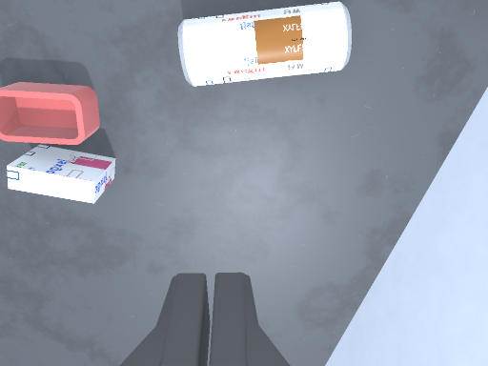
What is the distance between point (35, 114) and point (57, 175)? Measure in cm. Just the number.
7.7

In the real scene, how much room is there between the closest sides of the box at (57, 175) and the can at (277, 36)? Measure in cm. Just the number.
11.5

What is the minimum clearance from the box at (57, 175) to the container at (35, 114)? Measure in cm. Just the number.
1.5

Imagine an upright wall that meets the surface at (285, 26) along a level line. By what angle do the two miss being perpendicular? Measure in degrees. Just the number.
32

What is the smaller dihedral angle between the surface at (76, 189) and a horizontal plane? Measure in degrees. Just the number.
0

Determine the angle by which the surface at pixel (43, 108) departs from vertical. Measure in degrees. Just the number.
90

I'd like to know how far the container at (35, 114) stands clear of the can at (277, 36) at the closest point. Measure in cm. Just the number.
9.3

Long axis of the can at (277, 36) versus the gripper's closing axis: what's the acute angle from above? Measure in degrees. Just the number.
6

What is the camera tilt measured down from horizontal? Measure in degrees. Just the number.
66

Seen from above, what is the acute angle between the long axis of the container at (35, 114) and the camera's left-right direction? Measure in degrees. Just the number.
3

